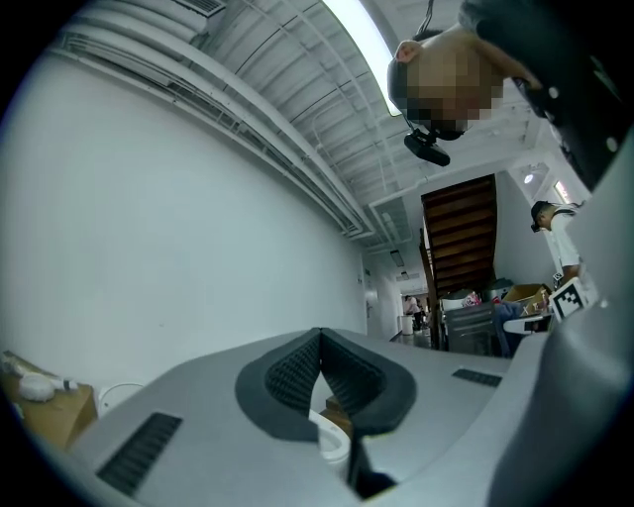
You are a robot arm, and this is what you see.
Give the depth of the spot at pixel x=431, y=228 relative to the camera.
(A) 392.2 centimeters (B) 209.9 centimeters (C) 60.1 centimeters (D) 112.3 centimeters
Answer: (B) 209.9 centimeters
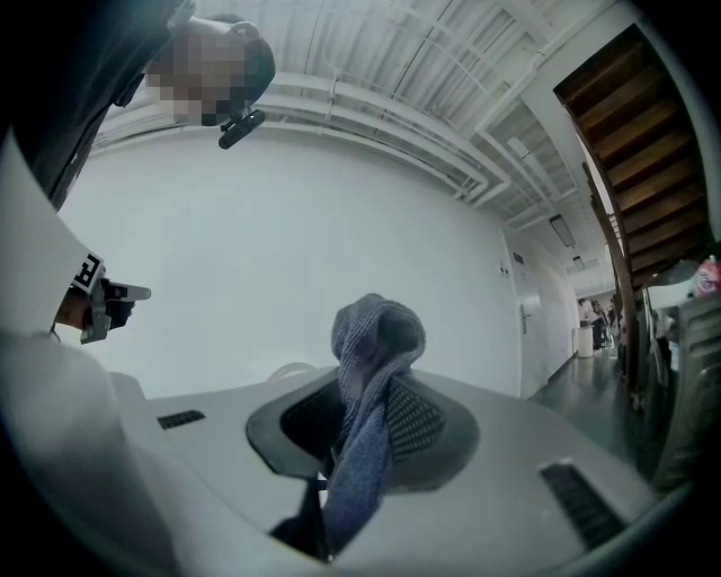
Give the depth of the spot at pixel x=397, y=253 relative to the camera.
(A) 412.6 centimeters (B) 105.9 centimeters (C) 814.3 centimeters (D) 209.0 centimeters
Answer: (B) 105.9 centimeters
